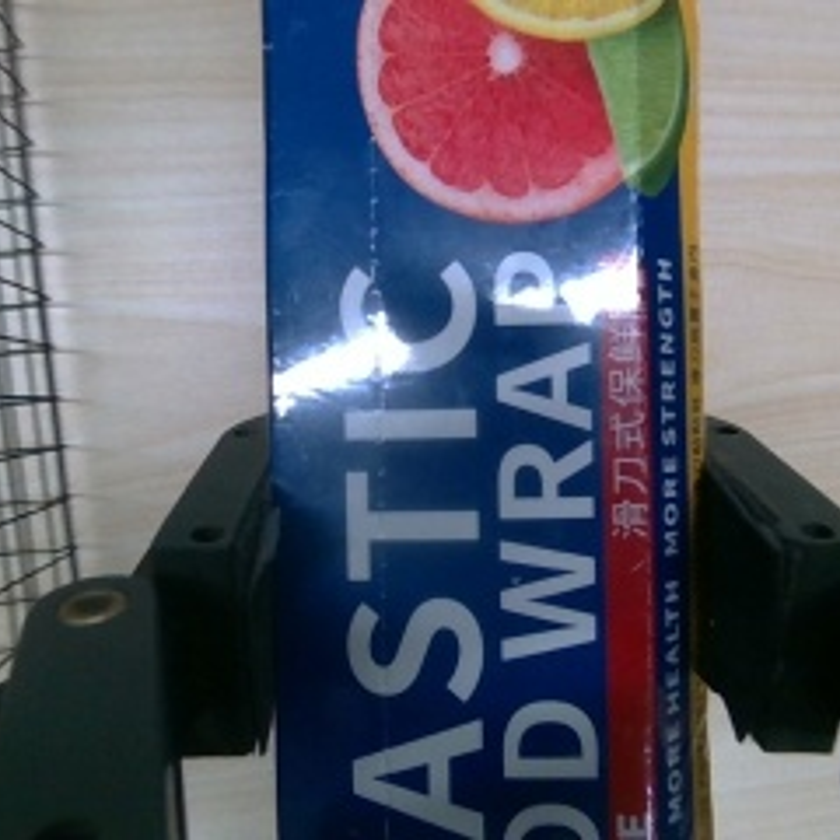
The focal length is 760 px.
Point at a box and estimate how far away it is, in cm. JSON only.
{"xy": [484, 246], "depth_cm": 7.4}
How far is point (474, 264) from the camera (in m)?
0.074
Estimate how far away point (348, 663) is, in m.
0.075
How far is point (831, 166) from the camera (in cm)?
22.4
